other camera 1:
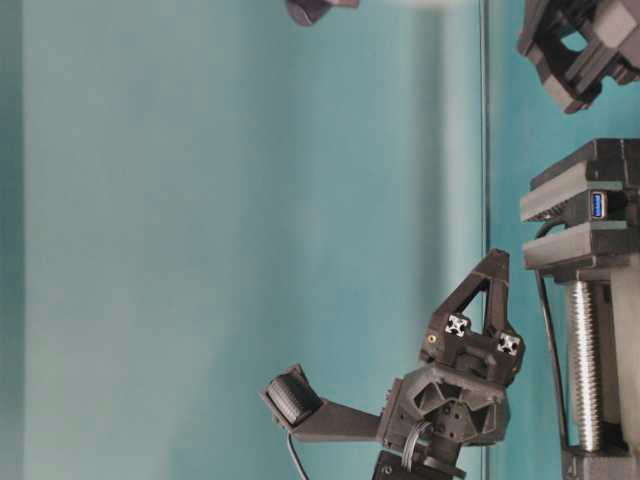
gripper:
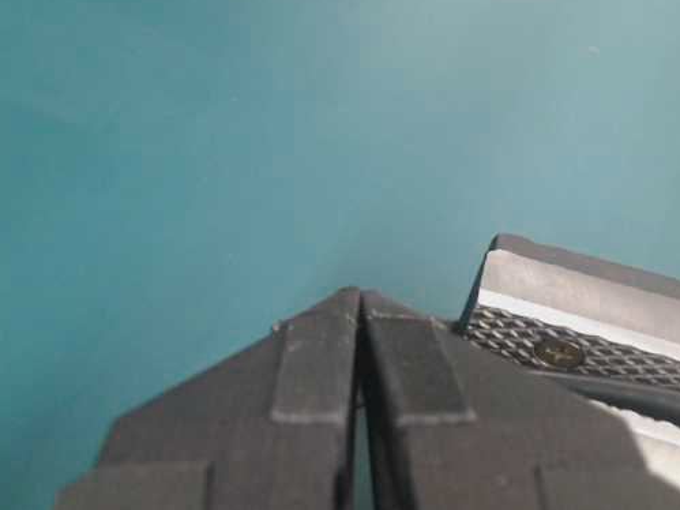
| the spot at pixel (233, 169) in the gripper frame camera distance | 27.0 cm |
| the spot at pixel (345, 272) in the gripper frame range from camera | 25.0 cm |
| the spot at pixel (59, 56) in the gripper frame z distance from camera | 29.1 cm |
